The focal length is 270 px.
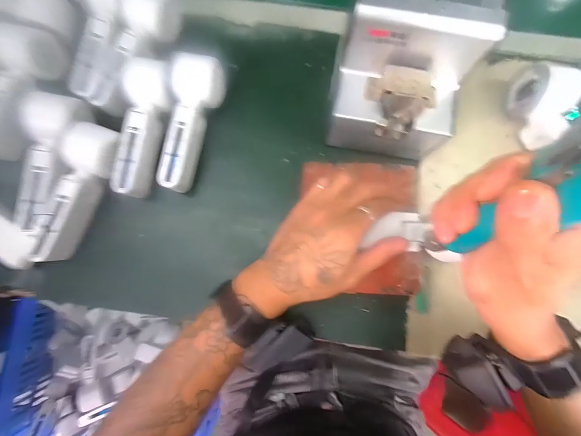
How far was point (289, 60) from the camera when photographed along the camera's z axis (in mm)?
378

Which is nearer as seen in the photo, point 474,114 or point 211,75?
point 211,75

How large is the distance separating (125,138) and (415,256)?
0.348 meters

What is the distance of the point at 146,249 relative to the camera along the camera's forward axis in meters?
0.364

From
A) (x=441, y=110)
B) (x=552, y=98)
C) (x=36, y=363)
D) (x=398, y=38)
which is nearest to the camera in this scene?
(x=398, y=38)

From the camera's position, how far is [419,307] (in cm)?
32.0

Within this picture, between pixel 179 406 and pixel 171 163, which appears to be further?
pixel 171 163

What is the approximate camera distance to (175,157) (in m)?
0.319

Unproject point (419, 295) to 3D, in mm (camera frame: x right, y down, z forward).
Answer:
(152, 91, 320)

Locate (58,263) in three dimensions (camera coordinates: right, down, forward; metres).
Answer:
(-0.281, 0.056, 0.331)

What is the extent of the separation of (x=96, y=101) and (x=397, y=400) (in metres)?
0.577

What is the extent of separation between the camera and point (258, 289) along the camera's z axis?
10.07 inches

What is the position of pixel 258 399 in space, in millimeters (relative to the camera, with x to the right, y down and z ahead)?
(-47, 265, 400)

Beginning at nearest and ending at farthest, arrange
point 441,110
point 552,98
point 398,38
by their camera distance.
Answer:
point 398,38
point 441,110
point 552,98

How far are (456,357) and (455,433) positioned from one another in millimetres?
720

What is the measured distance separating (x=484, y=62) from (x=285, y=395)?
54.1cm

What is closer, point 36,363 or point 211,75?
point 211,75

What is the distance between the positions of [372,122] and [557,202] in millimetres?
182

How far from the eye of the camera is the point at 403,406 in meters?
0.415

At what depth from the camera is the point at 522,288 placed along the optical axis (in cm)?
16.4

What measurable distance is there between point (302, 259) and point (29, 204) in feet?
1.004

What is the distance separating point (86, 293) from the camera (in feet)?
1.126

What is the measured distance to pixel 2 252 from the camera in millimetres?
302
